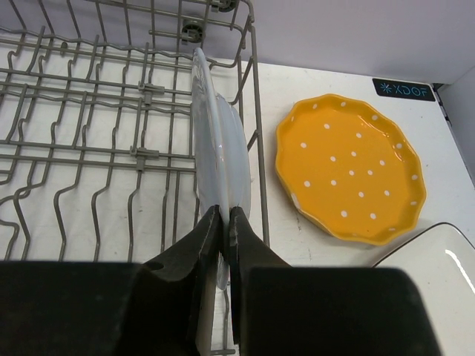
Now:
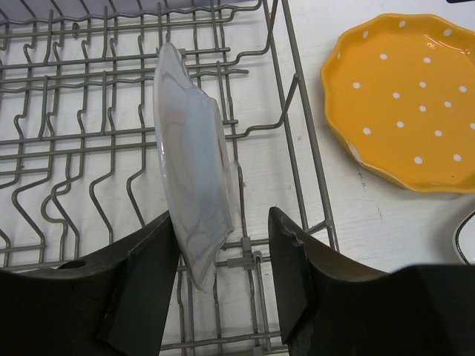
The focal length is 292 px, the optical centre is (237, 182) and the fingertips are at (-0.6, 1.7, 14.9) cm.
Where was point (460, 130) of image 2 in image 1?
[377, 195]
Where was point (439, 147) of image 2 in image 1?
[360, 206]
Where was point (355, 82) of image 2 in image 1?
[303, 143]
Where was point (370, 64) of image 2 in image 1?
[316, 131]
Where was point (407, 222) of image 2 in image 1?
[330, 264]
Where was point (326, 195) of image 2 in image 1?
[267, 231]
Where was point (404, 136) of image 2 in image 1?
[335, 192]
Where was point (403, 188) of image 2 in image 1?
[330, 235]
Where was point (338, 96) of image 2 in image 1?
[287, 152]
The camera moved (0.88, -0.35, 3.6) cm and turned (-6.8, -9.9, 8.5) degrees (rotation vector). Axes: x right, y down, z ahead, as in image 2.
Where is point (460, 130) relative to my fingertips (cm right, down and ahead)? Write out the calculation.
Match in image 1: (377, 195)
Lens distortion: small, but the parallax is too slight for a reliable depth
Depth ≈ 27.7 cm
Right of the camera ≈ 21.5 cm
Down from the camera ≈ -5.0 cm
Offset = (right, down, depth) − fingertips = (21.5, -5.0, 27.7) − (-0.6, 1.7, 14.9) = (22.1, -6.7, 12.8) cm
Between the fingers? no
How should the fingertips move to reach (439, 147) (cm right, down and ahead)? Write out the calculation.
Match in image 1: (360, 206)
Lens distortion: small, but the parallax is too slight for a reliable depth
Depth ≈ 27.2 cm
Right of the camera ≈ 19.1 cm
Down from the camera ≈ -3.3 cm
Offset = (right, down, depth) − fingertips = (19.1, -3.3, 27.2) − (-0.6, 1.7, 14.9) = (19.7, -5.0, 12.3) cm
Between the fingers? no
